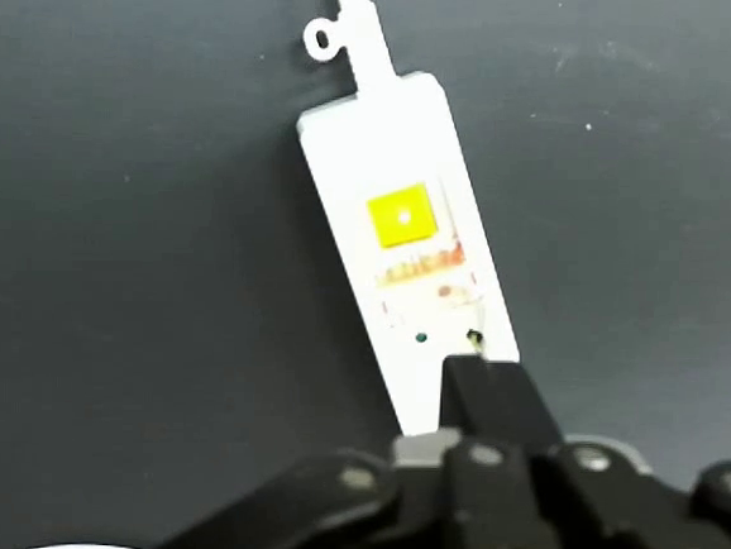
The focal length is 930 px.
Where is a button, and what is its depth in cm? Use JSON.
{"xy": [401, 216], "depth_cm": 31.6}
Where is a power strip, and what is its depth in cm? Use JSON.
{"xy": [401, 313], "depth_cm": 32.8}
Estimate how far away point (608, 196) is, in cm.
35.7
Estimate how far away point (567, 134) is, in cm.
34.7
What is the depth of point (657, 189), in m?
0.357
